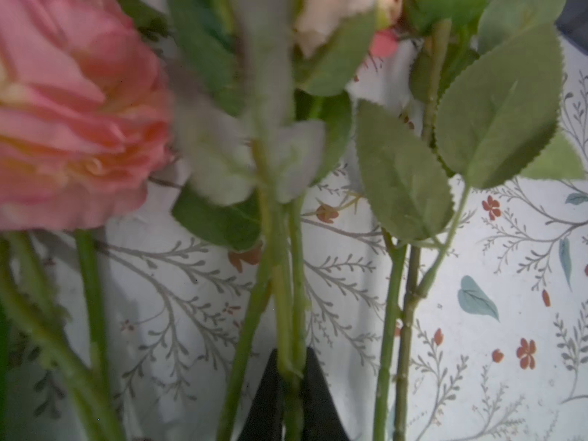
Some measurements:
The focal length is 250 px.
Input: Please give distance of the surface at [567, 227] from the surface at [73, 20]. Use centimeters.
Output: 27.0 cm or so.
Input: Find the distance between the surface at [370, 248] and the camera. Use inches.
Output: It's 4.9 in away.
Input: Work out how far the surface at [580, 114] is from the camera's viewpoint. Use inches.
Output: Its depth is about 7.7 in.
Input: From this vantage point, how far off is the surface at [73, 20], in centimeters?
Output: Somewhere near 5.6 cm.
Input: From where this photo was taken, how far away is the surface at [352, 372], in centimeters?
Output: Approximately 11.2 cm.
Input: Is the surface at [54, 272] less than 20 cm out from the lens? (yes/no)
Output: Yes.
